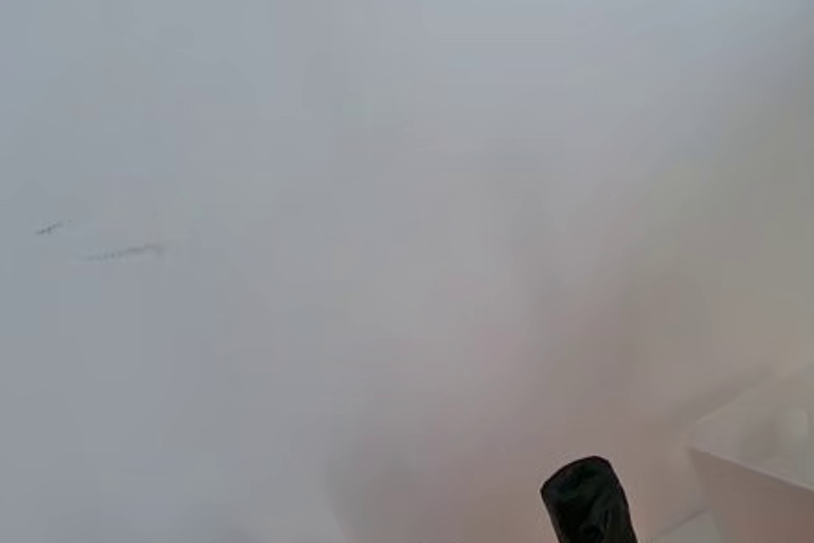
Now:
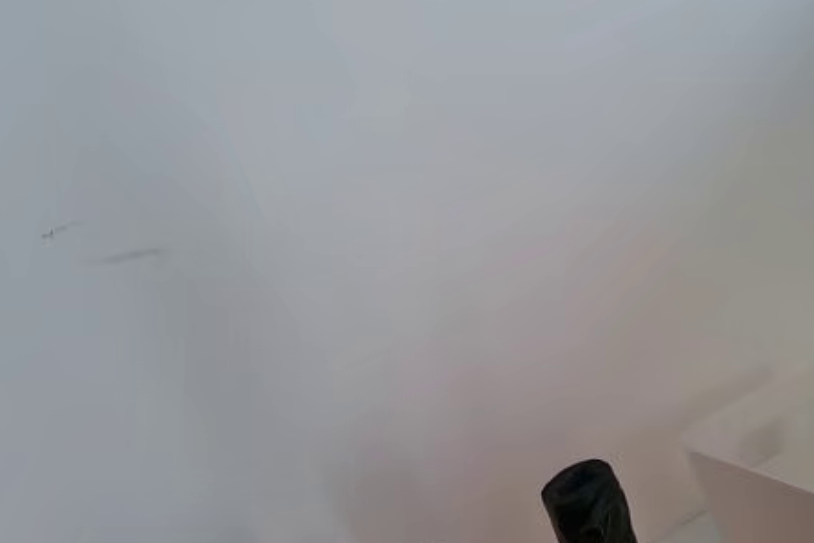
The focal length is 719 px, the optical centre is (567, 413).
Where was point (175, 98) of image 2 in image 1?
[173, 94]
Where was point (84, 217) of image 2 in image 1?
[82, 213]
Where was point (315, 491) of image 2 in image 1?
[314, 488]
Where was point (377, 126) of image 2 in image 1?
[376, 122]
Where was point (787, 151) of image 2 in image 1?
[787, 148]
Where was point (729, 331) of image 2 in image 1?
[729, 329]
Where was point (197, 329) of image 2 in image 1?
[195, 326]
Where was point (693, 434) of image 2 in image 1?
[692, 432]
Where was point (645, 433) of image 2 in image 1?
[645, 430]
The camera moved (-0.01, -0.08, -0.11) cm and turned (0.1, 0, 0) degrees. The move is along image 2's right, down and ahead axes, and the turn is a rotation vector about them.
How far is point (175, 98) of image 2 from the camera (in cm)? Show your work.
In image 1: (173, 94)
Lens distortion: small
Without the rotation = (173, 94) rotated by (-0.1, 0, 0) degrees = (173, 96)
Parallax in x = 173 - 175 = -2 px, too small to triangulate
Depth: about 40.8 cm
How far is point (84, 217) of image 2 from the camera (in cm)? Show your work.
In image 1: (82, 213)
Lens distortion: small
Without the rotation = (82, 213) rotated by (-0.1, 0, 0) degrees = (82, 214)
Parallax in y = 214 - 217 = -3 px, too small to triangulate
Depth: about 39.6 cm
